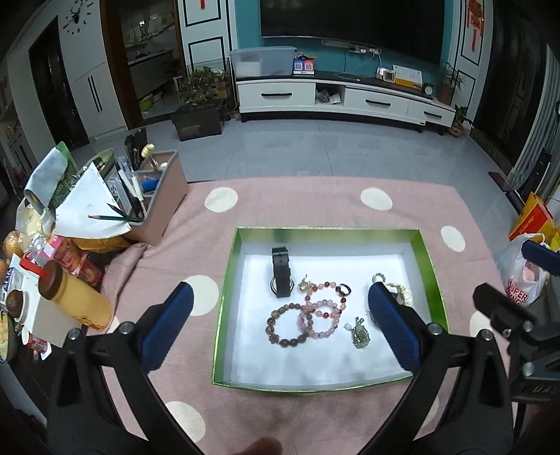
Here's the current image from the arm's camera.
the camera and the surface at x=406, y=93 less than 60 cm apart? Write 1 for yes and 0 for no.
0
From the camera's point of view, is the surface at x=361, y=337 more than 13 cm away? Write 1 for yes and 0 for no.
1
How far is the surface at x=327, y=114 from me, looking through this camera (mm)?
Approximately 1629 mm
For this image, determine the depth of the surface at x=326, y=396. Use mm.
Approximately 204 mm
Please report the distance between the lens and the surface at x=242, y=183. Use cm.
Approximately 46.3 cm
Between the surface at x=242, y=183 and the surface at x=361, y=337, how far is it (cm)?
Approximately 37.7 cm
